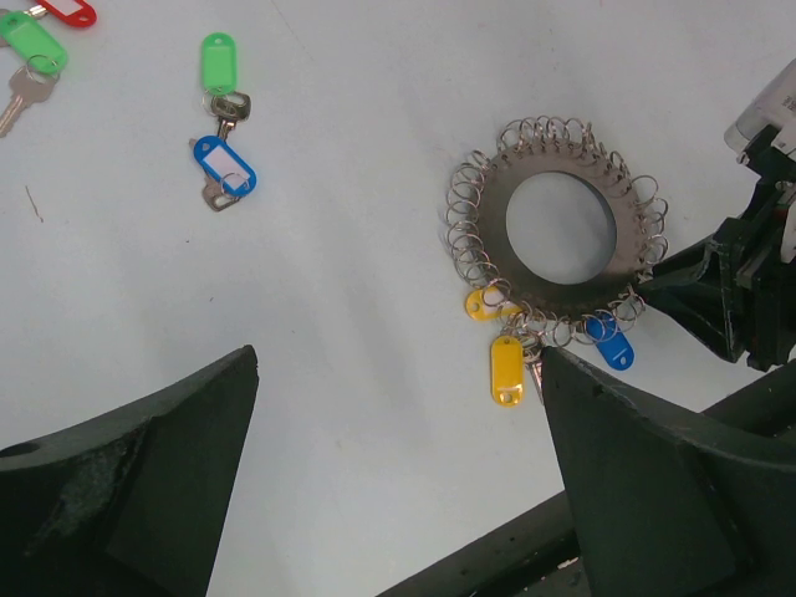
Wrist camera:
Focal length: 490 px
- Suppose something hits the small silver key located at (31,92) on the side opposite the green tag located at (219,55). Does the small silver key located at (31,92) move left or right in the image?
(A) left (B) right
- B
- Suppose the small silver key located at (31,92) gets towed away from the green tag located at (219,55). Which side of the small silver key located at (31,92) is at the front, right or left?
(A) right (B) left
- B
